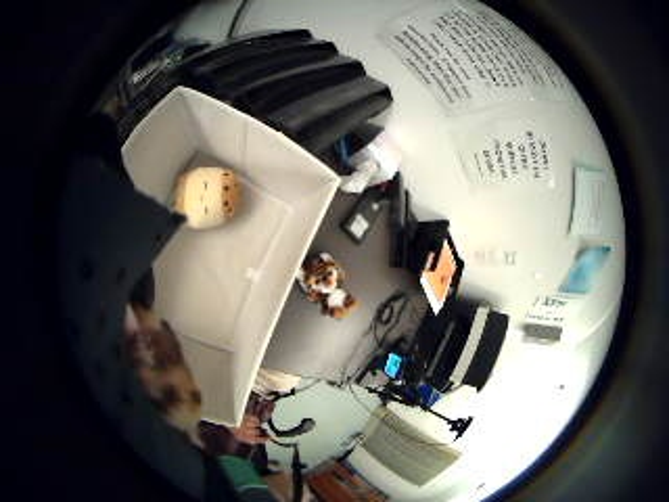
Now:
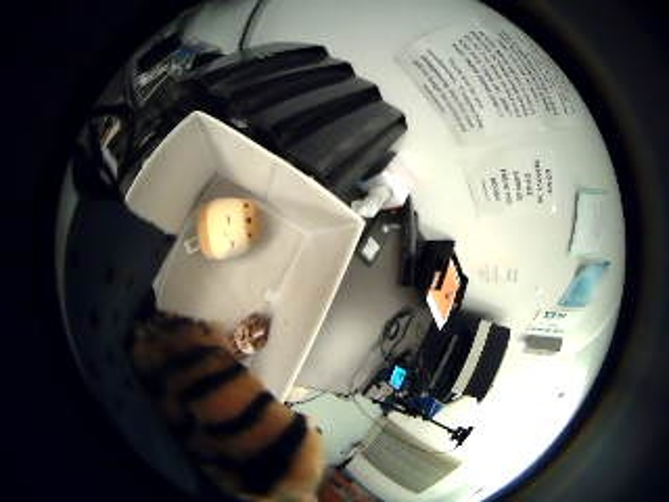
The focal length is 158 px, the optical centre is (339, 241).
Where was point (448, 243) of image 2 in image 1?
[441, 223]
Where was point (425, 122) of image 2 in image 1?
[411, 95]
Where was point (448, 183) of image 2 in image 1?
[438, 157]
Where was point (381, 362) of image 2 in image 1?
[375, 349]
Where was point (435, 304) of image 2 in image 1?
[430, 287]
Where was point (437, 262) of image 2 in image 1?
[431, 243]
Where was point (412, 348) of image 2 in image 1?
[407, 334]
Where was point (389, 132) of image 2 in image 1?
[373, 101]
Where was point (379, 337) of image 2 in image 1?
[371, 322]
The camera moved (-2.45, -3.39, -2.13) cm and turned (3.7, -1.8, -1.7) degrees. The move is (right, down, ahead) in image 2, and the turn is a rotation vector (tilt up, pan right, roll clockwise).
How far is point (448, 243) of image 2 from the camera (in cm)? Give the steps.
In image 1: (441, 223)
Lens distortion: too large to triangulate
Estimated depth ~ 58.9 cm
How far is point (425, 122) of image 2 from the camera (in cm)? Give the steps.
In image 1: (411, 95)
Lens distortion: too large to triangulate
Estimated depth ~ 32.4 cm
